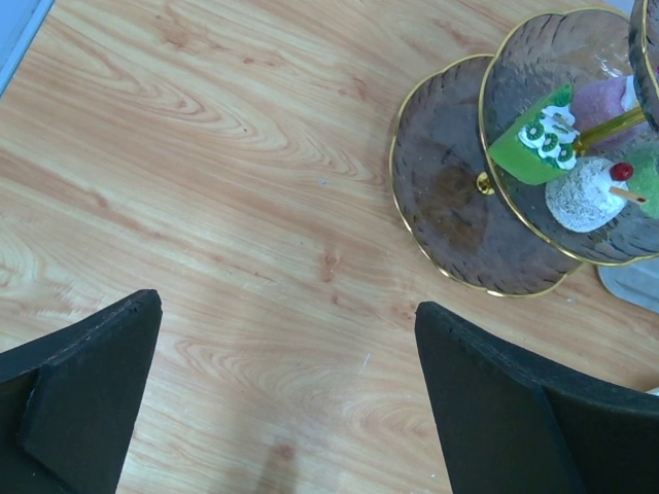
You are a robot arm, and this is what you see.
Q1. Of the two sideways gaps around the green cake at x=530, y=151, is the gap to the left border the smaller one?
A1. no

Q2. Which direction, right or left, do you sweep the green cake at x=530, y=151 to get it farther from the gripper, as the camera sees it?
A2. right

